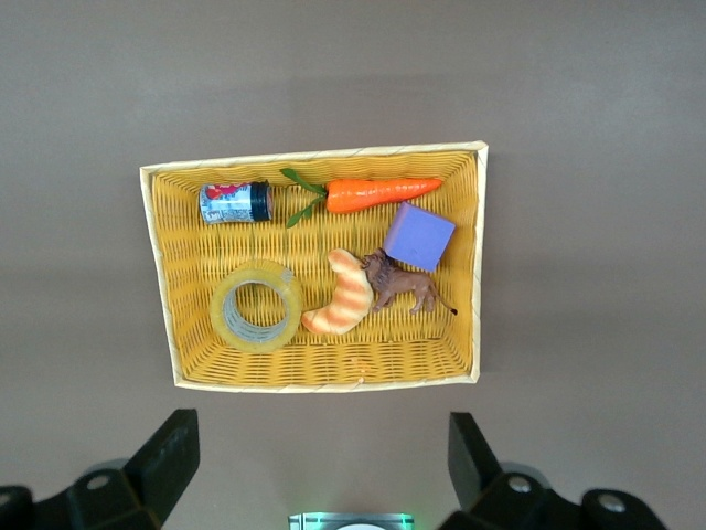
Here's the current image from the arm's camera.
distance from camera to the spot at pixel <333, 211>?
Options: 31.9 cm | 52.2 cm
52.2 cm
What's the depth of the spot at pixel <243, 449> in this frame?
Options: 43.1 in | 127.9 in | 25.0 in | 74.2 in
25.0 in
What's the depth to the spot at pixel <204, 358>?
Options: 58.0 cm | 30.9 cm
58.0 cm
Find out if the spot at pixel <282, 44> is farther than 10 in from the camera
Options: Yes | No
Yes
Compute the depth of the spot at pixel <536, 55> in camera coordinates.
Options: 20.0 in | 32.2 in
20.0 in
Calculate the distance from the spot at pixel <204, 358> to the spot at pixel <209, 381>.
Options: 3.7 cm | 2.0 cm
3.7 cm
